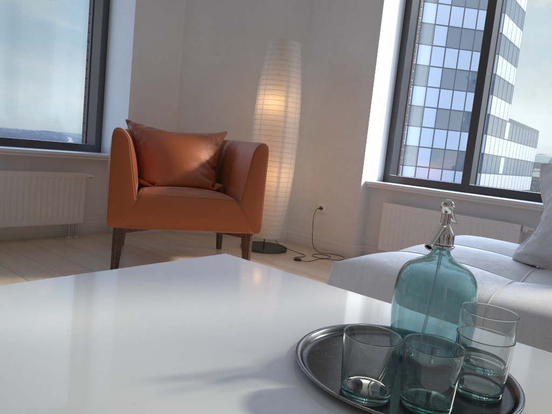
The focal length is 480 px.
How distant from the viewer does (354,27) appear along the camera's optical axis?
3606 mm

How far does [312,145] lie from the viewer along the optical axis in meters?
3.88

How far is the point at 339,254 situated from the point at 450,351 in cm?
310

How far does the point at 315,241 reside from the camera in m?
3.87

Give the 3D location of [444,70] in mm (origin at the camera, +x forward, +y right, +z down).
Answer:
(3653, 1287, -1044)

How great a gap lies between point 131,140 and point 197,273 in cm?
165

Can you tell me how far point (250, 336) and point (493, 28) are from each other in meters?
3.29

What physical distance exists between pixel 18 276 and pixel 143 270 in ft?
5.32

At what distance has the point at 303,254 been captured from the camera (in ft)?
11.9

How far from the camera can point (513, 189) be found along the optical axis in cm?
336

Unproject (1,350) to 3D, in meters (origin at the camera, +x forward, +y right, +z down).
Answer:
(0.66, -0.38, 0.20)

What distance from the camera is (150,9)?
352 cm

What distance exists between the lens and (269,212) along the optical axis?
138 inches

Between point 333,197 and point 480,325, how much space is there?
3.13 m

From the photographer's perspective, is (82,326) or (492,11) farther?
(492,11)

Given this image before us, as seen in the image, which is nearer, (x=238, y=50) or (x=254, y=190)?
(x=254, y=190)

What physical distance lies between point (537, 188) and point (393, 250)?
1.05 meters

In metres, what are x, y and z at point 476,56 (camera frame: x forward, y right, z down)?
(3.50, 1.47, -1.10)

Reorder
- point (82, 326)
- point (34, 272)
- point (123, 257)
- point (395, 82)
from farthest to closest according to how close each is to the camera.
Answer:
point (395, 82)
point (123, 257)
point (34, 272)
point (82, 326)

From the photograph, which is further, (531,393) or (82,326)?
(82,326)

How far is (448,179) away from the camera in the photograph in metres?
3.65

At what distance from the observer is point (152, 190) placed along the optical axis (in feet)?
8.92

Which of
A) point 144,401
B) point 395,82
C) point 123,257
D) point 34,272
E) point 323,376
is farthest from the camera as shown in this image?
point 395,82
